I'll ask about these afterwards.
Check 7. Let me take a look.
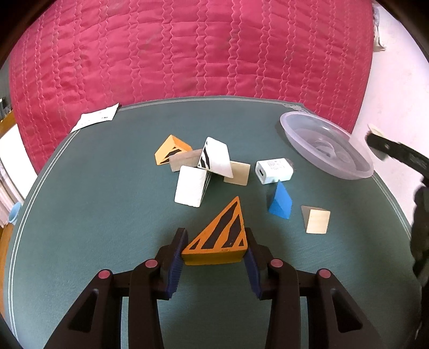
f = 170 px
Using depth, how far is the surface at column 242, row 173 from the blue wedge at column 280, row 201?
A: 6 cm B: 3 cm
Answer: A: 6 cm
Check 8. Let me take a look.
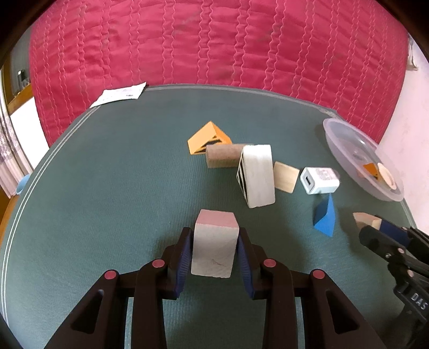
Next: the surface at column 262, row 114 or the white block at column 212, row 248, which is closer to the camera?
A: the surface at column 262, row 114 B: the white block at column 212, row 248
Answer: B: the white block at column 212, row 248
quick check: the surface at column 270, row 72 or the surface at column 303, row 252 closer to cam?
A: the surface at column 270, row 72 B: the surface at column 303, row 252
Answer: B: the surface at column 303, row 252
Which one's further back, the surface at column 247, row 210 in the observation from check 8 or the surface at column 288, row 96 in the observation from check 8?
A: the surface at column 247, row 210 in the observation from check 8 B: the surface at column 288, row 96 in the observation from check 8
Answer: B: the surface at column 288, row 96 in the observation from check 8
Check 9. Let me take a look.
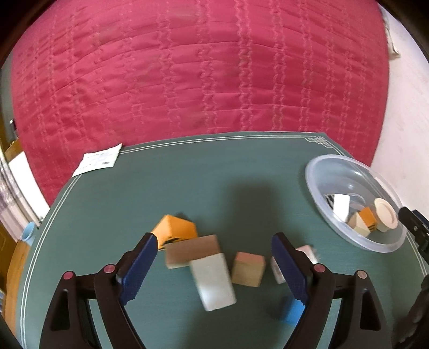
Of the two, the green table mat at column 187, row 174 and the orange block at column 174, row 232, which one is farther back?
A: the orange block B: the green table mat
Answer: B: the green table mat
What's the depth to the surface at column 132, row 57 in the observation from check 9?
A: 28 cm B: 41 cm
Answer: A: 28 cm
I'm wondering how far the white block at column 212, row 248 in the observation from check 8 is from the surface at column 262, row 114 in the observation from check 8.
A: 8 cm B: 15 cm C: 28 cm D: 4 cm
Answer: C: 28 cm
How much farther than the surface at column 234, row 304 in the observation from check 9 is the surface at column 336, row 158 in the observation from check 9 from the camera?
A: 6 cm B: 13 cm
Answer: B: 13 cm
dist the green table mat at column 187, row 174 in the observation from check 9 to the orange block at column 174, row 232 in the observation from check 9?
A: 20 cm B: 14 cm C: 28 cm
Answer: B: 14 cm
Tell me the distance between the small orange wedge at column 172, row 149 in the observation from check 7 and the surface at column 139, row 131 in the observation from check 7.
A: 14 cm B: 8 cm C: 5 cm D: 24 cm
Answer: A: 14 cm
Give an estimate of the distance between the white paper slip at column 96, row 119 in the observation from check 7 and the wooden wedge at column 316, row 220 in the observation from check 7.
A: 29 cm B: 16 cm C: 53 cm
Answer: C: 53 cm
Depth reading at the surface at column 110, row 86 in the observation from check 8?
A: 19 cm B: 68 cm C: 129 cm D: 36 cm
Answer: D: 36 cm
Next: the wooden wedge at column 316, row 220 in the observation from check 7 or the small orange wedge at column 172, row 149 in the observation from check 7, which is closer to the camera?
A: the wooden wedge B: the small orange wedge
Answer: A: the wooden wedge
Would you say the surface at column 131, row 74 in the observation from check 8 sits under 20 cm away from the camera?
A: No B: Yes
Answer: A: No
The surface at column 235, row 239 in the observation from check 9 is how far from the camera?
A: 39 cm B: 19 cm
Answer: B: 19 cm
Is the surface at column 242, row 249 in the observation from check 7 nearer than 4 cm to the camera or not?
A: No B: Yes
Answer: A: No
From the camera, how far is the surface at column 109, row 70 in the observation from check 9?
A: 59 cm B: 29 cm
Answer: B: 29 cm
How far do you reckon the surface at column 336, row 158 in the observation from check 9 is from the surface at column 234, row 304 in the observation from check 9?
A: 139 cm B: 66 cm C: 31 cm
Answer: C: 31 cm
